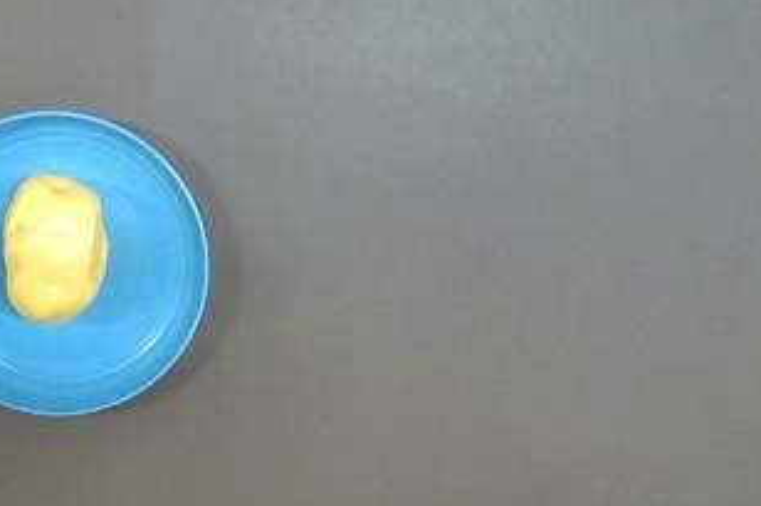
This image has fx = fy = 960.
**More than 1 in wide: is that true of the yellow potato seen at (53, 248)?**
Yep

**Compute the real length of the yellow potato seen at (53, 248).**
3.6 in

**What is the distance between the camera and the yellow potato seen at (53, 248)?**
22.8 in

